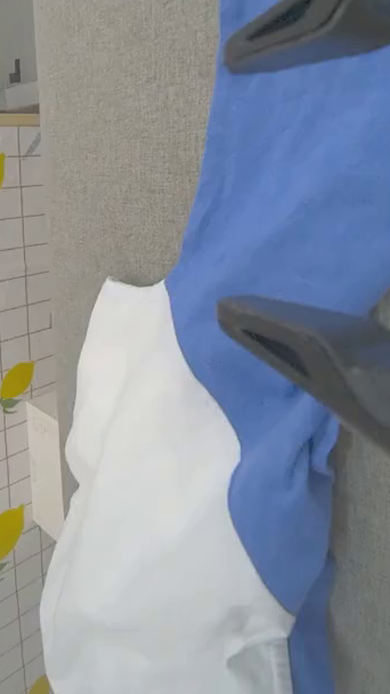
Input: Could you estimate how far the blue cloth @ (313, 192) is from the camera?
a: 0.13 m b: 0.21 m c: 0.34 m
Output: b: 0.21 m
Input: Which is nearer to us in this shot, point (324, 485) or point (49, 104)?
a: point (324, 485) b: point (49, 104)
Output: a: point (324, 485)
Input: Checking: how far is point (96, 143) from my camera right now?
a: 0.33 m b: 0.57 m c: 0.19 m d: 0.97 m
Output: a: 0.33 m
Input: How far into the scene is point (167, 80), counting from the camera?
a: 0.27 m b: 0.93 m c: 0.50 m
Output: a: 0.27 m
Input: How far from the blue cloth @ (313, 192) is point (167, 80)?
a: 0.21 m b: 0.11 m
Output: b: 0.11 m
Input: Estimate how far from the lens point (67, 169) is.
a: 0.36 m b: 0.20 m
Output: a: 0.36 m
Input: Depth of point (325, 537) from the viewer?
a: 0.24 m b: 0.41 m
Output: a: 0.24 m
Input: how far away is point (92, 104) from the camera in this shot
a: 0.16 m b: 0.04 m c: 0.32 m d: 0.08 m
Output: c: 0.32 m
